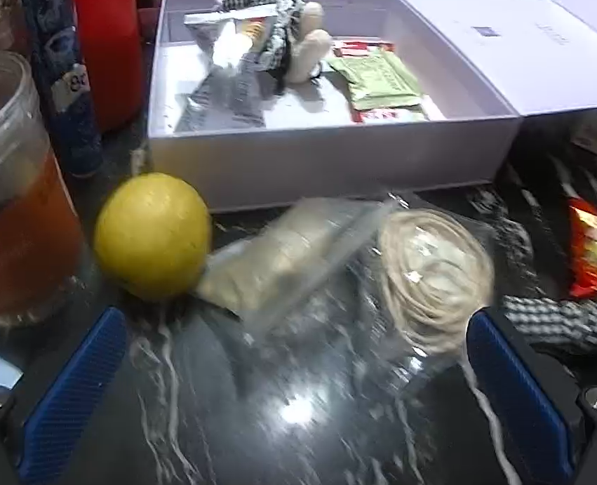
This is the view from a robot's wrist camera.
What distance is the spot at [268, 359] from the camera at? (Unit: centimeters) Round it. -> 20 centimeters.
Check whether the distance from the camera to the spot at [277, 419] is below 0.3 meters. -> yes
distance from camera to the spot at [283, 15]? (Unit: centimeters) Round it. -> That's 28 centimeters.
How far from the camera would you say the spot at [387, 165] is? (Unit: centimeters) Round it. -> Roughly 25 centimeters from the viewpoint.
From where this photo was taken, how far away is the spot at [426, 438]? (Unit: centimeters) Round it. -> Looks like 18 centimeters.
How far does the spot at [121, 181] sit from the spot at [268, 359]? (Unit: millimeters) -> Best guess: 147 millimeters.
